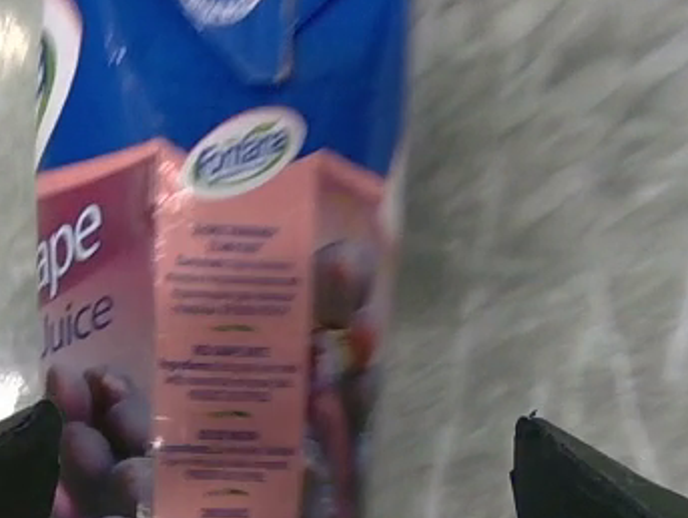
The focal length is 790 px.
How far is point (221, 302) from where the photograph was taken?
0.492ft

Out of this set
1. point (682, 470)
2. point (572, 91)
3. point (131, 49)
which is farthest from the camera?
point (682, 470)

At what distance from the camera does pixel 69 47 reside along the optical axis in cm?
14.9

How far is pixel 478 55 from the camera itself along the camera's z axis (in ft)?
0.758

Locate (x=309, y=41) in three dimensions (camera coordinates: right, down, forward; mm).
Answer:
(-6, -40, 151)

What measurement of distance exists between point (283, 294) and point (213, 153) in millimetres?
29

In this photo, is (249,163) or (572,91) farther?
(572,91)

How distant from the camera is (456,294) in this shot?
242mm

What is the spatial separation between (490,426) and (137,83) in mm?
161

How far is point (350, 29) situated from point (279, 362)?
65mm

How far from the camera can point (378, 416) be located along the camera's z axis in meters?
0.242

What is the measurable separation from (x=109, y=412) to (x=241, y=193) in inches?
2.01

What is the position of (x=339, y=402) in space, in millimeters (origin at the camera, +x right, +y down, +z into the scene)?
(-1, 30, 161)

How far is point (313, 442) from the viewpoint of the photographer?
0.158m

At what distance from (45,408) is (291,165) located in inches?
2.58

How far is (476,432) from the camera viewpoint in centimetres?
25.2

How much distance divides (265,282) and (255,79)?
38 mm

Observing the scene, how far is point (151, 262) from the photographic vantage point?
0.486 feet

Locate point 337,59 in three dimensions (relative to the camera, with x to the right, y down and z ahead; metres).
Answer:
(-0.001, -0.037, 0.153)

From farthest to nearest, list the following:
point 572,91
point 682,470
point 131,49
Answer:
point 682,470, point 572,91, point 131,49

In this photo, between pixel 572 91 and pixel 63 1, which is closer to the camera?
pixel 63 1

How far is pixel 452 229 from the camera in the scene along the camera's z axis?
9.36 inches
